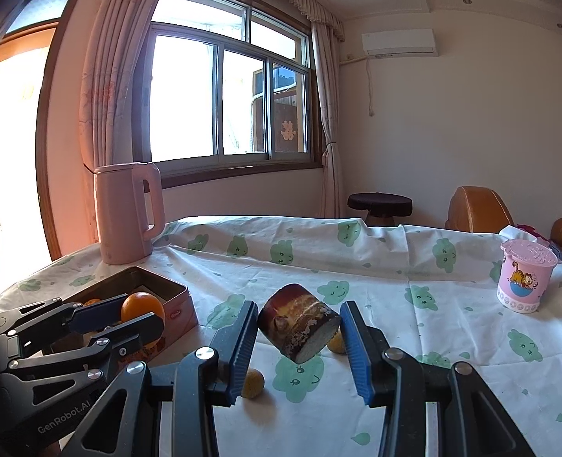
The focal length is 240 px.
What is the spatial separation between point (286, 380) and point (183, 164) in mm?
1397

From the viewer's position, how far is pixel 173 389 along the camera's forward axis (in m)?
0.062

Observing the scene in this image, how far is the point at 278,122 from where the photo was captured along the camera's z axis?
2.000 meters

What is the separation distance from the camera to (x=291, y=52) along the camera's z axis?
2.058m

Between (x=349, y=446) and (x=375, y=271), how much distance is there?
11.01 inches

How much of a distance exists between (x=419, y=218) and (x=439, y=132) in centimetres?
89.8

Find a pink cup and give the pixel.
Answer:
[526, 278]

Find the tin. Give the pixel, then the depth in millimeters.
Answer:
[176,308], 238 millimeters

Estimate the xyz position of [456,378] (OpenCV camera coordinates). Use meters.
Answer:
(0.056, 0.048, 0.051)

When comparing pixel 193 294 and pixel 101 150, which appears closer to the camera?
pixel 193 294

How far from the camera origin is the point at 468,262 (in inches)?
12.18

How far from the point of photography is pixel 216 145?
4.946ft

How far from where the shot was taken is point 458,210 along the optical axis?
126.1 cm

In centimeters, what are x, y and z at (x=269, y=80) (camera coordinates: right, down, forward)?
(-11.8, -122.9, 173.6)

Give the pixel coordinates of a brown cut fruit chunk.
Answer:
[299,327]

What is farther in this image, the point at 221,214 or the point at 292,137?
the point at 292,137

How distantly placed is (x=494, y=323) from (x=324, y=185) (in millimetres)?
2280

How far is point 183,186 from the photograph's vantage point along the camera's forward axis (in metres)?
1.305

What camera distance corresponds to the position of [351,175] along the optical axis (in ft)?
8.205

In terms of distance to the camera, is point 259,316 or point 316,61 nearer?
point 259,316
